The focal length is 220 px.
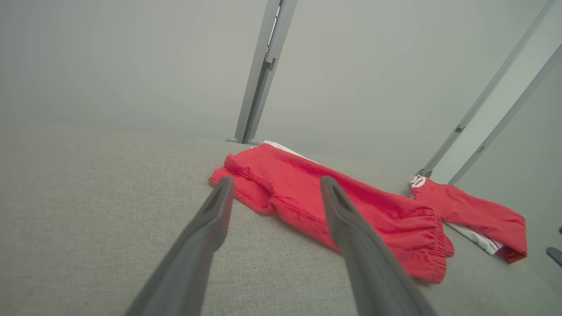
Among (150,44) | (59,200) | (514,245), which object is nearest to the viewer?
(59,200)

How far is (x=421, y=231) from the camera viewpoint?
25.9 cm

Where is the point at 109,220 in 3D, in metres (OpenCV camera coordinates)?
(-0.149, 0.059, 0.188)

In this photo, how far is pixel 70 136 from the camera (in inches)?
10.77

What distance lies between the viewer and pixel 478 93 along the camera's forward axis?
892mm

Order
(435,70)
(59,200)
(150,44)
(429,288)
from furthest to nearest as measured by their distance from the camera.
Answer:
(435,70) → (150,44) → (429,288) → (59,200)

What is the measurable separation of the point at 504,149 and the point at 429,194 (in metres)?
0.782

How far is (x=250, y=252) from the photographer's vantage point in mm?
206

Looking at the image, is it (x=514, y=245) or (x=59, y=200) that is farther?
(x=514, y=245)

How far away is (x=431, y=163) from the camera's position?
1.061 metres

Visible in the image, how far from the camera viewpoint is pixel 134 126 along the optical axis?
0.548 m

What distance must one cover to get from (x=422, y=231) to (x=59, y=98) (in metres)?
0.727

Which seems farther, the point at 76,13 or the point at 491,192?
the point at 491,192

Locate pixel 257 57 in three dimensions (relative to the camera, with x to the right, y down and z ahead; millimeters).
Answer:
(-54, -249, 563)

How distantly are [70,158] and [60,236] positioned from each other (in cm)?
11.5

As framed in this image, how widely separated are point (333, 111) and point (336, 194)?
2.235ft

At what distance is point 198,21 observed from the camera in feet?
1.537

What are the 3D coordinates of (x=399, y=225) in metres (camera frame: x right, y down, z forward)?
(0.146, 0.089, 0.261)

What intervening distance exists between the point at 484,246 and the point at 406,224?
22.8 cm

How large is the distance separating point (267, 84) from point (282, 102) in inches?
3.00

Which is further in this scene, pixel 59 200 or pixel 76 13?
pixel 76 13

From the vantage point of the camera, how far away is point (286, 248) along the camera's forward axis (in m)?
0.222

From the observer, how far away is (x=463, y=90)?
0.858 metres
